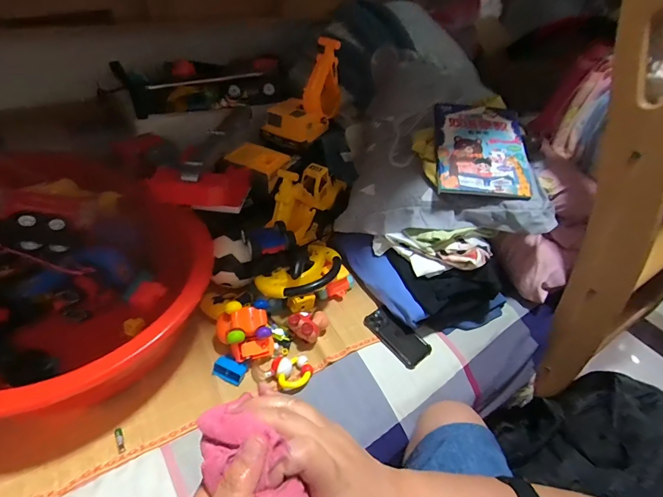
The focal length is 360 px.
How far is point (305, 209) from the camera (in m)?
0.869
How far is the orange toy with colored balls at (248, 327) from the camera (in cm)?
71.2
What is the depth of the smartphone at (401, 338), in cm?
78.2
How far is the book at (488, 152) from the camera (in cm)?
81.6
